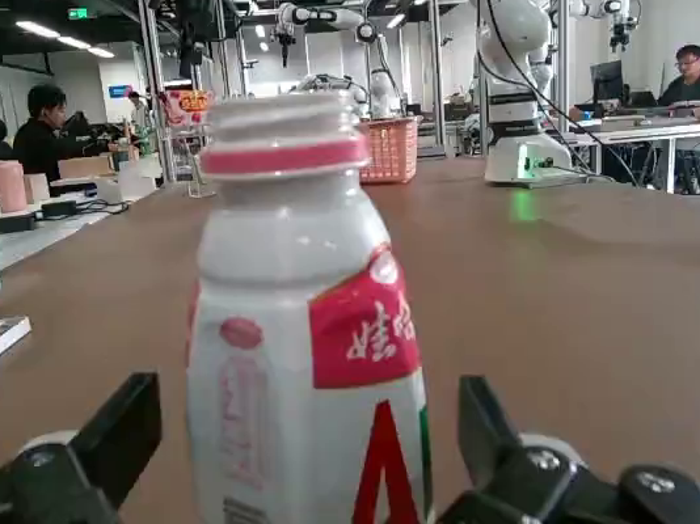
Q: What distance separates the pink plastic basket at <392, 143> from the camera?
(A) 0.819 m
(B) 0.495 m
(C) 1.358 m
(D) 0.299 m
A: (C)
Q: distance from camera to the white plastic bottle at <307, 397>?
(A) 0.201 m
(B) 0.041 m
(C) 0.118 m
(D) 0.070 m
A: (C)
